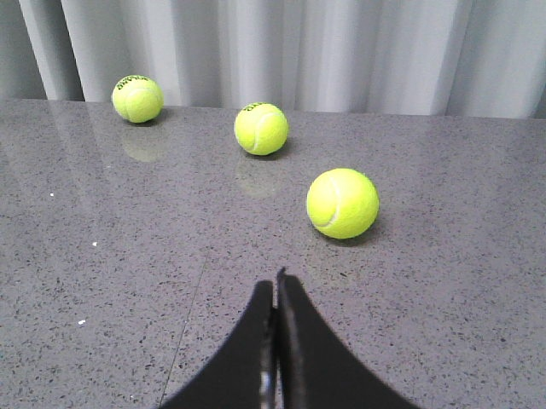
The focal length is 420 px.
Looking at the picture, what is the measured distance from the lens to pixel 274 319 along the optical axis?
92mm

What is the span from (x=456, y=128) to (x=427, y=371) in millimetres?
432

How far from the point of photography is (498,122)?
64.2cm

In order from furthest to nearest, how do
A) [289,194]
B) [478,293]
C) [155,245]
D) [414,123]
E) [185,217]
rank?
[414,123], [289,194], [185,217], [155,245], [478,293]

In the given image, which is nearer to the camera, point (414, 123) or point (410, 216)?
point (410, 216)

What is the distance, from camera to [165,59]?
642mm

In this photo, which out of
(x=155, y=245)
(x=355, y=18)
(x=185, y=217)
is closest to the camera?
(x=155, y=245)

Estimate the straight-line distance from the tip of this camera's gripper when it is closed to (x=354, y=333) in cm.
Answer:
21.7

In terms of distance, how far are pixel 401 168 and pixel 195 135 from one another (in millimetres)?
282

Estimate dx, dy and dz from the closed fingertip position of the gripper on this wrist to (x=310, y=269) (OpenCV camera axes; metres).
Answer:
(0.032, 0.034, 0.252)

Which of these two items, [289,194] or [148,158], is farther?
[148,158]

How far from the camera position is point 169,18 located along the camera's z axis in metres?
0.601

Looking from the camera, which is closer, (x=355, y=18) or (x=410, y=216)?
(x=410, y=216)

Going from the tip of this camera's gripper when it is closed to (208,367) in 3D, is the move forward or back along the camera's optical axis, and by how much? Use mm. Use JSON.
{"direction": "back", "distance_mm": 43}

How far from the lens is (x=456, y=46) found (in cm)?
61.4

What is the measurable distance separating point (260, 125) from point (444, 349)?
30.8 cm

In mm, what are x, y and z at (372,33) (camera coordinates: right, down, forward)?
(150, -237, 621)

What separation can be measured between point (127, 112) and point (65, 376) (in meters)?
0.389

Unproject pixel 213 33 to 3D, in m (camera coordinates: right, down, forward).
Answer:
(-0.086, -0.244, 0.640)

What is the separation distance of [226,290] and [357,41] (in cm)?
43.5

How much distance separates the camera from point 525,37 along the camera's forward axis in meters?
0.599

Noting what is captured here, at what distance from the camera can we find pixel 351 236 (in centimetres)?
38.7

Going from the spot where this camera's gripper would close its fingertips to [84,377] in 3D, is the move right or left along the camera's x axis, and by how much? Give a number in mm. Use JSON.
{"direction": "left", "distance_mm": 127}

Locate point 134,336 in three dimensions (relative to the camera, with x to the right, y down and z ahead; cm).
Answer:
(-9.9, 10.4, 31.0)

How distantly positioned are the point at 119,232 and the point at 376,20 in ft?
1.520

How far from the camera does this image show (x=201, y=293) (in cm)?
34.4

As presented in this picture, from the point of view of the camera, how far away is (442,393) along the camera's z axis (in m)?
0.275
